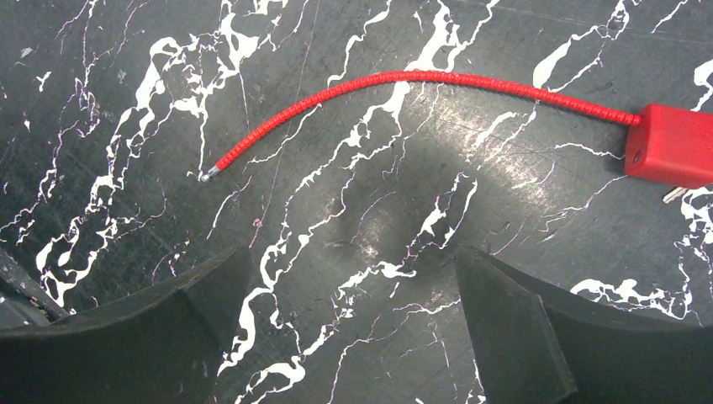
Is the thin key leftwards compared to the claw?
A: Yes
B: No
B

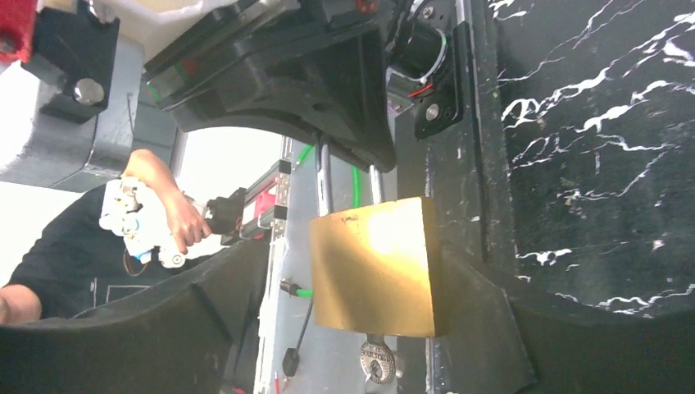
Is the brass padlock located at (377, 278) leftwards compared to the claw?
A: Yes
B: No
B

